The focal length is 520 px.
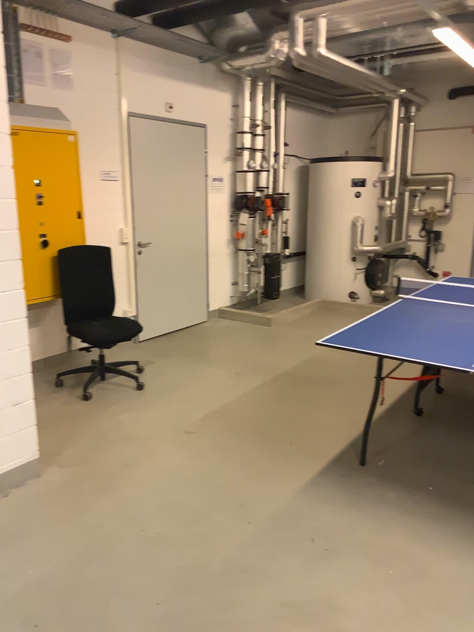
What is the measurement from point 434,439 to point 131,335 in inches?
89.1

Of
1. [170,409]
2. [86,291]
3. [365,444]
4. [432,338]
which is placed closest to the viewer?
[432,338]

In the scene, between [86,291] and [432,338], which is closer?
[432,338]

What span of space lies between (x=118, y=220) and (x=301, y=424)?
266 centimetres

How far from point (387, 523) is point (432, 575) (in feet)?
1.17

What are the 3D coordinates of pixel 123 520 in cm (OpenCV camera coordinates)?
(-53, 100, 247)

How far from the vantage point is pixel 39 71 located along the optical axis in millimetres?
4102

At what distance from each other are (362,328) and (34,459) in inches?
77.5

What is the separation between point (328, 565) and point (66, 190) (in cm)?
328

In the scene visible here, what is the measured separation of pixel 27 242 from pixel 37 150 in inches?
26.8

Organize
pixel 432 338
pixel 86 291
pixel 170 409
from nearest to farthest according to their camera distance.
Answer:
pixel 432 338 → pixel 170 409 → pixel 86 291

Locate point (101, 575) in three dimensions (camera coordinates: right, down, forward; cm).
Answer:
(-55, 108, 212)

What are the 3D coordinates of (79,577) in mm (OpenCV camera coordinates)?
(-631, 1080, 2107)

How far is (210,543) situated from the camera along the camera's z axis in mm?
2320

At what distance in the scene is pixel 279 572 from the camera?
2.14 m

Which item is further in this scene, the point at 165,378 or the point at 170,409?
the point at 165,378

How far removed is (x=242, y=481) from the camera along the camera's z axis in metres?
2.83

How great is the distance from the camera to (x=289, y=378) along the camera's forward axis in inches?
173

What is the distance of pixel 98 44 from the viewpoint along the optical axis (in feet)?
15.0

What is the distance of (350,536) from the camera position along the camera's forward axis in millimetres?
2381

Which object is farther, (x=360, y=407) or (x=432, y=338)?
(x=360, y=407)

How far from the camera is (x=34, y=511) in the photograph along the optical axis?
2.54 m

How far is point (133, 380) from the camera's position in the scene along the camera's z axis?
4.12 m
